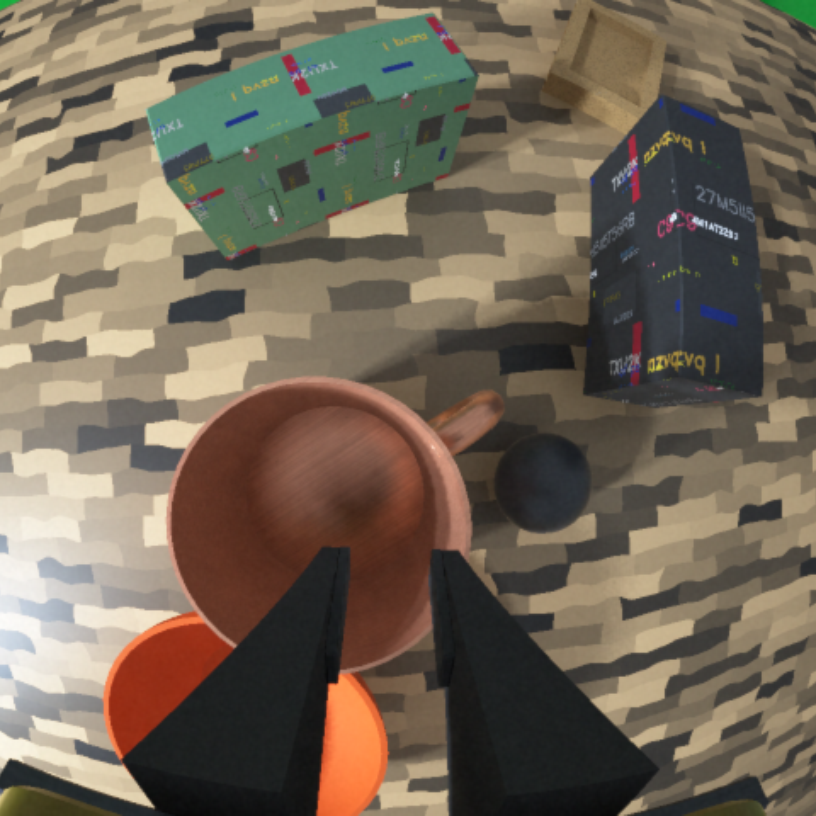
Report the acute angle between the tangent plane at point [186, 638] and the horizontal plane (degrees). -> 51 deg.
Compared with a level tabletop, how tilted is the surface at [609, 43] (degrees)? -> 0 deg.
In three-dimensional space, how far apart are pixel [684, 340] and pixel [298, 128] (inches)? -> 5.4 in.
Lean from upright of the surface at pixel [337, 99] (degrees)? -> 89 deg.
